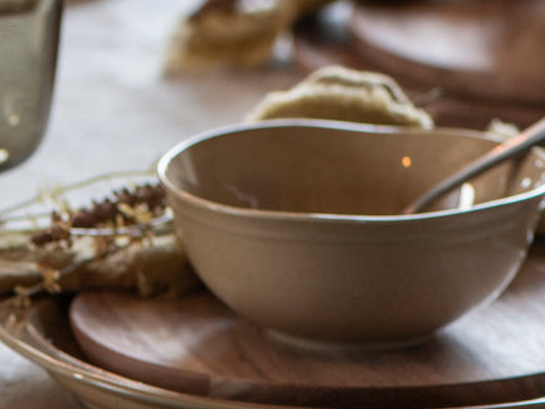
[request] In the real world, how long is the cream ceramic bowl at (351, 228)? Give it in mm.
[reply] approximately 101 mm
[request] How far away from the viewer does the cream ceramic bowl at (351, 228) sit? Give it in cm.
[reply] approximately 109.9 cm
